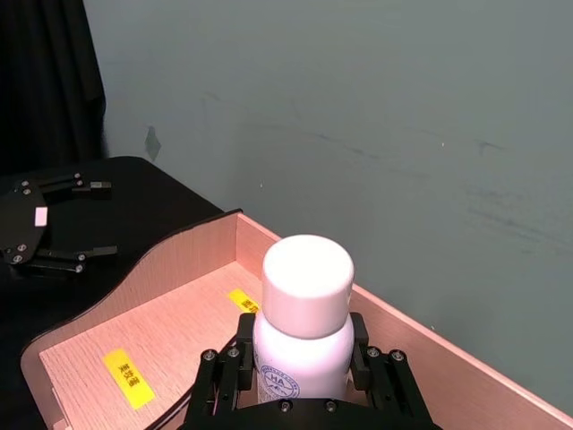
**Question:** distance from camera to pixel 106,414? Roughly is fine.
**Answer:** approximately 209 mm

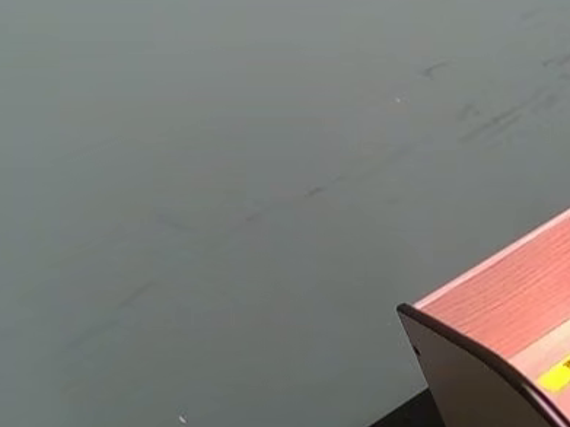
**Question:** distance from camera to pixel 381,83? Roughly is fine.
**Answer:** approximately 391 mm

